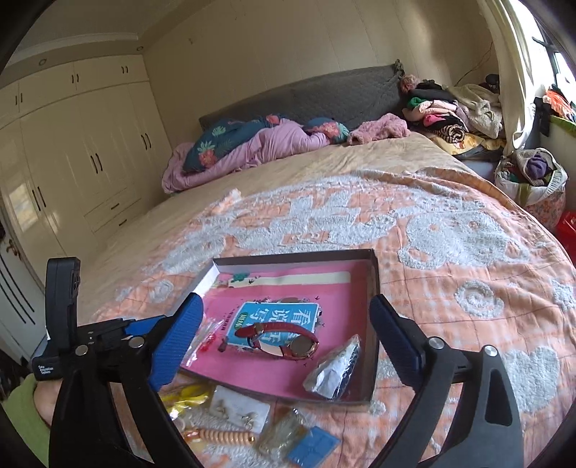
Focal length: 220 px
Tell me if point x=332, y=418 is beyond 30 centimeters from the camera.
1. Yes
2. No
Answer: 2. No
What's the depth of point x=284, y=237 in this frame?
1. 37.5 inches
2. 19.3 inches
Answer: 2. 19.3 inches
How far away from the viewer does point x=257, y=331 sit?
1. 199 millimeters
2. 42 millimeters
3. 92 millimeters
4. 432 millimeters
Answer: 1. 199 millimeters
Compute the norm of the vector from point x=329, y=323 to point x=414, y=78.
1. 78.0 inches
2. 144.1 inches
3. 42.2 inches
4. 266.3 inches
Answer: 1. 78.0 inches
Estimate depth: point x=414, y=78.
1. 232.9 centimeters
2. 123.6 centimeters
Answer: 2. 123.6 centimeters
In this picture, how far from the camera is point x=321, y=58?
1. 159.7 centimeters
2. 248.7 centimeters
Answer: 1. 159.7 centimeters
